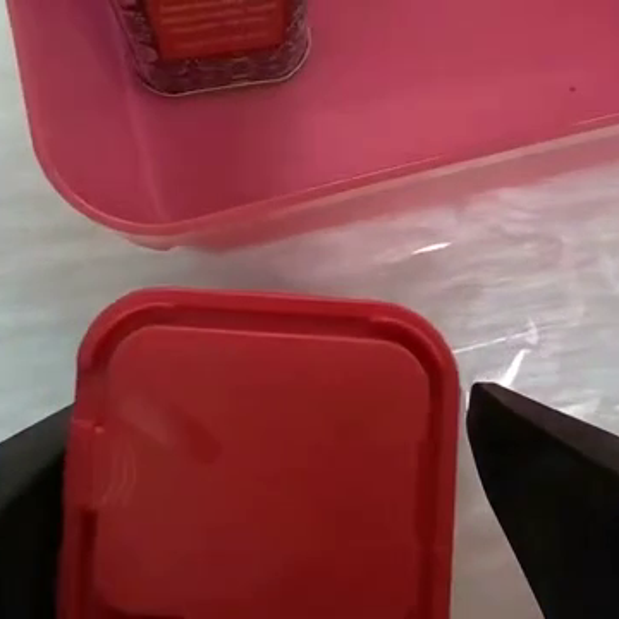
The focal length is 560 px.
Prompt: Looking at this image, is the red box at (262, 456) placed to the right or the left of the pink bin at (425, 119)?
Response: left

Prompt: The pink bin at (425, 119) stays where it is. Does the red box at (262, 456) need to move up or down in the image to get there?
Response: up

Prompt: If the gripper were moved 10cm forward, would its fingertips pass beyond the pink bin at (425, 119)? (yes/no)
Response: yes

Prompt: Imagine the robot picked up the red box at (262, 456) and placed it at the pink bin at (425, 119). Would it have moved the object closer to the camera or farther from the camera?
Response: farther

